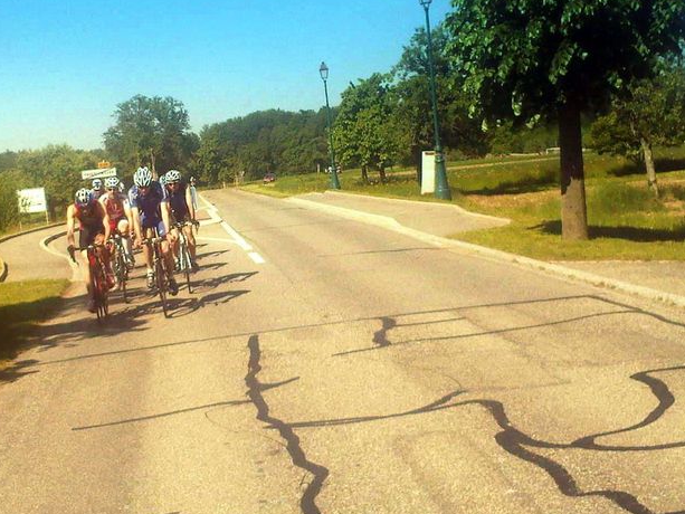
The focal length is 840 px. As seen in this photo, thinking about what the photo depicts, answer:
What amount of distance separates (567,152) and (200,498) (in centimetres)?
1159

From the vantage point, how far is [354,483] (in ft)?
16.2

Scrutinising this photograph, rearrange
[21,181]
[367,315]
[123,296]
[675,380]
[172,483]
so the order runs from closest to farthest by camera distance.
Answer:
[172,483], [675,380], [367,315], [123,296], [21,181]

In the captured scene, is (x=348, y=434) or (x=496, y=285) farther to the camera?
(x=496, y=285)

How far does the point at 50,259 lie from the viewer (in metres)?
25.6

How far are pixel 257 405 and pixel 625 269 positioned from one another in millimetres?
6723

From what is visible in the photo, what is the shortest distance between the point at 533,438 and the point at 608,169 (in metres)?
46.9

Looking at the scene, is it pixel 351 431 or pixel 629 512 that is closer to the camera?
pixel 629 512

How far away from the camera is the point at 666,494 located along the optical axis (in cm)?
444

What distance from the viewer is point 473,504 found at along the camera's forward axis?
450 cm

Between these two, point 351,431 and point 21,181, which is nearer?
point 351,431

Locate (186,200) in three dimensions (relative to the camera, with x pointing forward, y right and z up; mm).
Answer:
(14118, -2675, 962)

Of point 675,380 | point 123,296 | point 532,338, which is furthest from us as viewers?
point 123,296

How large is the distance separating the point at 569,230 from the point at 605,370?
8.76 meters

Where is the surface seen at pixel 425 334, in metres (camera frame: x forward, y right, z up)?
(8.87, 0.85, -0.80)

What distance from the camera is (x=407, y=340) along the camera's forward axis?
8.66m

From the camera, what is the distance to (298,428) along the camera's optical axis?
6.10m

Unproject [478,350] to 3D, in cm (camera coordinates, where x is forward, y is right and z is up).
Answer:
(797, 126, -86)

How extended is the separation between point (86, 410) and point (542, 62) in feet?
31.9

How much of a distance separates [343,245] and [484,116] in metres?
5.40

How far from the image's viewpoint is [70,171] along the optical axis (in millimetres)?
75002

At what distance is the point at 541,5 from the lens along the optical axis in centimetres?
1321

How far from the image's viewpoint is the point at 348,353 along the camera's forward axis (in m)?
8.30
